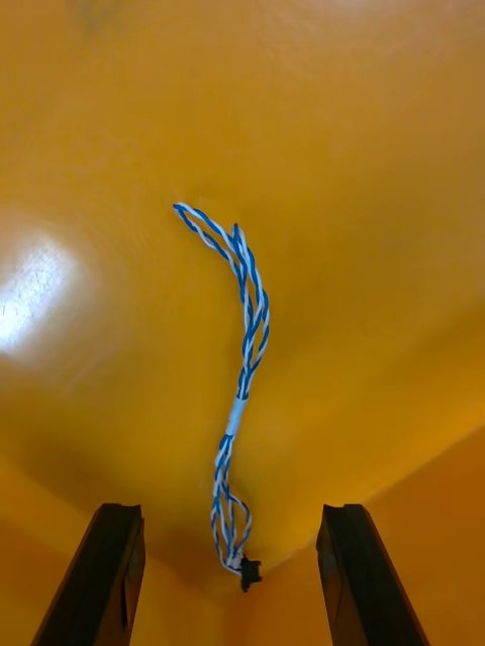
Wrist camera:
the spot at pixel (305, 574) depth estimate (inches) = 7
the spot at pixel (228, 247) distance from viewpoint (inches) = 5
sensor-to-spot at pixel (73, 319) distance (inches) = 6
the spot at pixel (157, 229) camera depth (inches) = 5
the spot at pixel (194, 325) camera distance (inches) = 6
